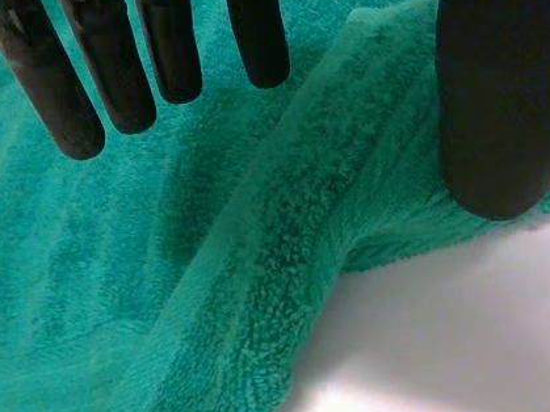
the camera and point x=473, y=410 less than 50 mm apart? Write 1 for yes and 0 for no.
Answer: 0
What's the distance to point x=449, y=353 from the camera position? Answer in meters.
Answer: 0.126 m
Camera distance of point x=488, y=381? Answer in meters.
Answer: 0.119 m
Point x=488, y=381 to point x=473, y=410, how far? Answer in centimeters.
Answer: 0.7 cm
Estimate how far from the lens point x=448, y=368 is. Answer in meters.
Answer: 0.125 m
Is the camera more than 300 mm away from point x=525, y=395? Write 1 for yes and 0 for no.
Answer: 0
